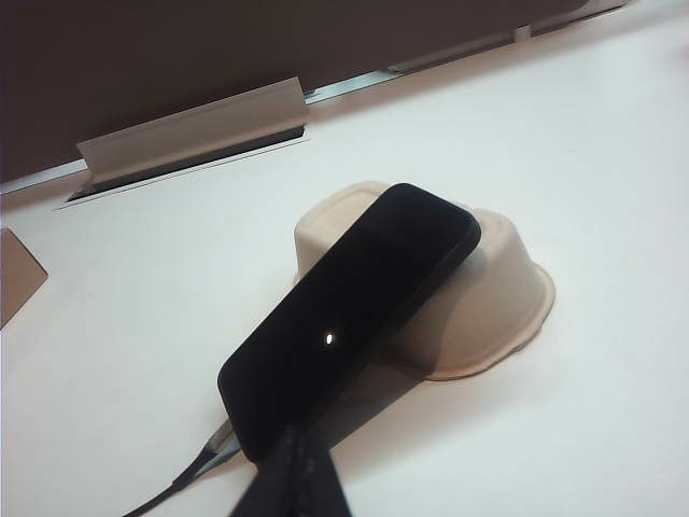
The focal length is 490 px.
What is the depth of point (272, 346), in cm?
26.6
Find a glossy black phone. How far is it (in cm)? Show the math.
Location: (405, 245)
Edge pixels: (234, 428), (445, 201)
Apparent size = sqrt((445 - 234)^2 + (428 - 201)^2) = 310 px
Physical size ≈ 16.2 cm
Distance = focal length * physical size / apparent size = 490 * 16.2 / 310 = 25.6 cm
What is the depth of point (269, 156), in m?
0.636
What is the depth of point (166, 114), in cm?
76.3
